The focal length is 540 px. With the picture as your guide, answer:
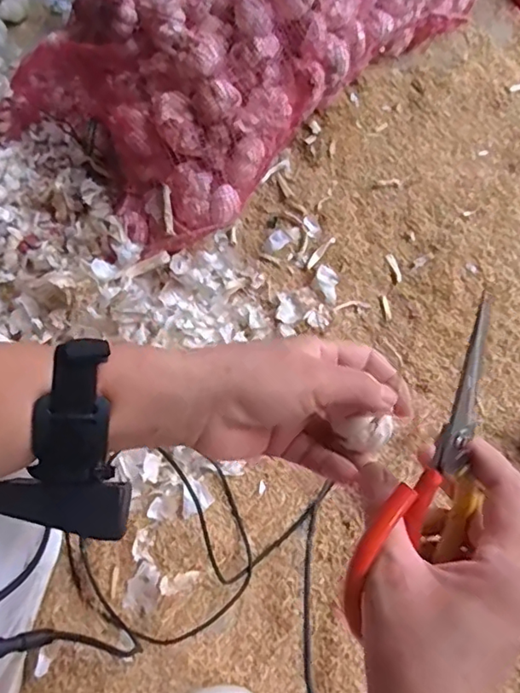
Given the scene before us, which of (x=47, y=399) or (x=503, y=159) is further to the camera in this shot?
(x=503, y=159)

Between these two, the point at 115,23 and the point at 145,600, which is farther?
the point at 115,23

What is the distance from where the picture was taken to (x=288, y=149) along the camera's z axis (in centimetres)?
84.8

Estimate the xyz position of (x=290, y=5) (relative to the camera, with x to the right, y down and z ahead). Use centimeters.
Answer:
(3.6, -43.7, 70.1)

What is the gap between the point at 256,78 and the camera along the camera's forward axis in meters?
0.71

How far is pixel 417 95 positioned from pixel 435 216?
218mm

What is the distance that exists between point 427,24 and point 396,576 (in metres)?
0.86

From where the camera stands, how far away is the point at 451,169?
2.868 ft

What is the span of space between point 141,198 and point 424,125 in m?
0.47

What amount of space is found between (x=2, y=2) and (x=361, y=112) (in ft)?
1.99

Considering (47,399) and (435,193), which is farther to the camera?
(435,193)

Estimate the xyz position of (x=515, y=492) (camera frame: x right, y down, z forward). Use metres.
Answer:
(0.118, 0.068, 0.265)

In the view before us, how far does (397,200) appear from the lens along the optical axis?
83.9cm

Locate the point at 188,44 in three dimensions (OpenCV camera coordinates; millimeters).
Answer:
(-93, -385, 686)

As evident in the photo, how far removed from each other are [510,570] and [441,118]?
2.671 ft

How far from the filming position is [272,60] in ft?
2.32

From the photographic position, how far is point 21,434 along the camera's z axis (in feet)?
0.88

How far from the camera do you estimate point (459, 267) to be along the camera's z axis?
807 mm

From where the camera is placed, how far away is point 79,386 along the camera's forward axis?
26.2 cm

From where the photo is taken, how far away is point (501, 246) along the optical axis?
821 mm

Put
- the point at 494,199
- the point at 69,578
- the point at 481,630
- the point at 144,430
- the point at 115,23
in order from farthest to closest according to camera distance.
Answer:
the point at 494,199 → the point at 115,23 → the point at 69,578 → the point at 144,430 → the point at 481,630

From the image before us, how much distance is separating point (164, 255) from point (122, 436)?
0.49 m

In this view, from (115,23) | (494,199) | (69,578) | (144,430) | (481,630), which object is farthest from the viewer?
(494,199)
